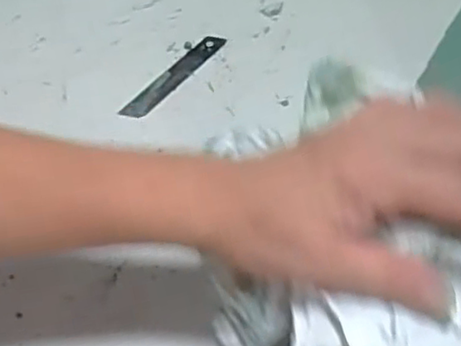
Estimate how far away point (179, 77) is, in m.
0.499
